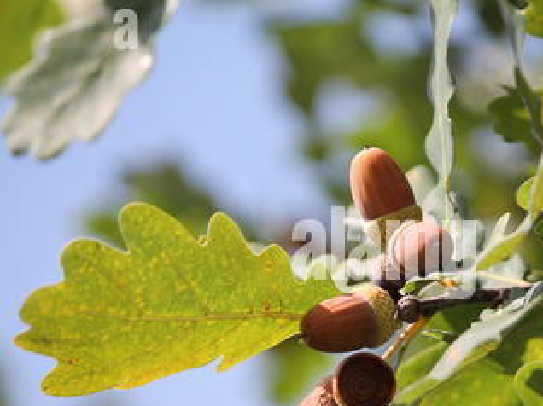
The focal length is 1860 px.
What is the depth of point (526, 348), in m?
0.614
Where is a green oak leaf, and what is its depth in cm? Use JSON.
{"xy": [163, 304], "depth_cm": 51.7}
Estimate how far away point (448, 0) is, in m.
0.555
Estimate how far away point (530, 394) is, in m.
0.588
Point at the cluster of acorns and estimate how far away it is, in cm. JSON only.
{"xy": [367, 306], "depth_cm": 52.4}
